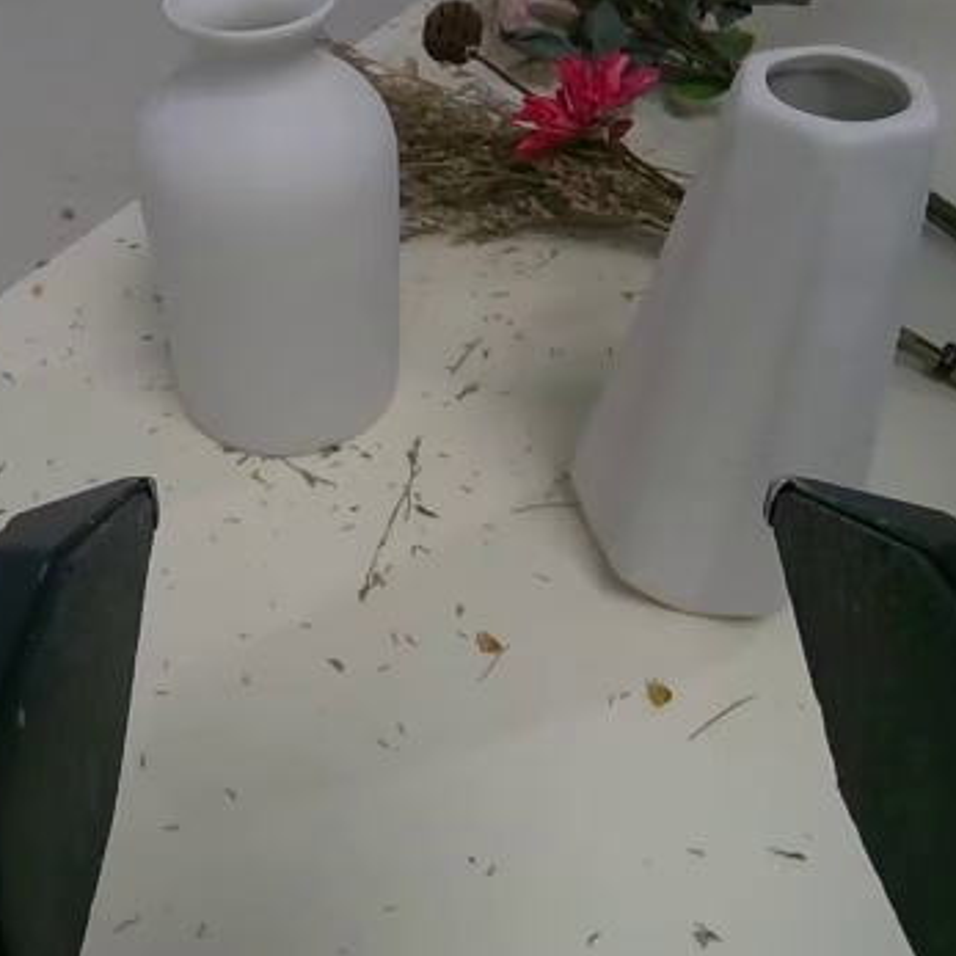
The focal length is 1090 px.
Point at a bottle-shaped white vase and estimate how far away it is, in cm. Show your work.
Location: (750, 373)
Edges: (662, 603), (888, 64)
Apparent size = √((888 − 662)² + (603 − 64)²) = 584 px
True size ≈ 14.0 cm
Distance from the camera = focal length × true size / apparent size = 1090 × 14.0 / 584 = 26.1 cm
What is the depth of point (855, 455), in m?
0.259
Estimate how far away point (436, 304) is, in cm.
38.9
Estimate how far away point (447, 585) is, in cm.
30.3
